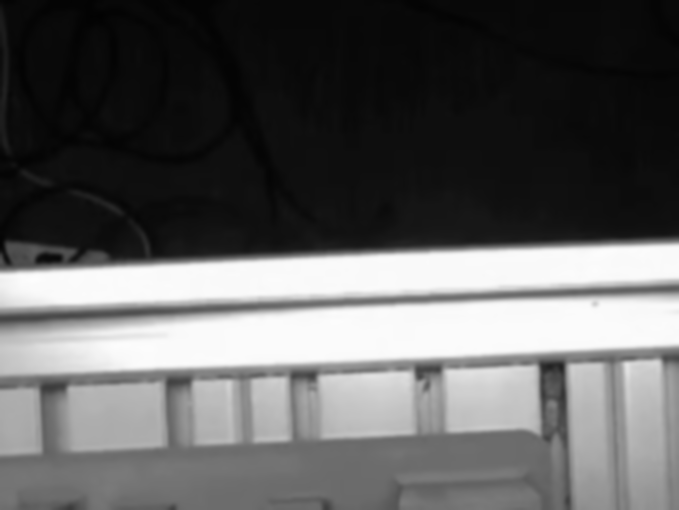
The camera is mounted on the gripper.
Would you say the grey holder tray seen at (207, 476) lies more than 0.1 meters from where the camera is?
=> yes
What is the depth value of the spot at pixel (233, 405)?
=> 0.274 meters
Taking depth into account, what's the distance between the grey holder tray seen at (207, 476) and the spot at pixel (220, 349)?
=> 0.040 meters
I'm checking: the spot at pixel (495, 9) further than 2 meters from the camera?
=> no
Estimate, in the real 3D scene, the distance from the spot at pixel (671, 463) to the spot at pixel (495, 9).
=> 0.955 meters
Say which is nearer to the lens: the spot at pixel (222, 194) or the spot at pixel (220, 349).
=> the spot at pixel (220, 349)
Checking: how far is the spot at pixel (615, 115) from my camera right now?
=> 1.095 meters
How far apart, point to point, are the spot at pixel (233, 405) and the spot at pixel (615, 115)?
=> 0.938 meters
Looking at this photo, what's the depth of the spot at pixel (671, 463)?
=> 0.257 meters
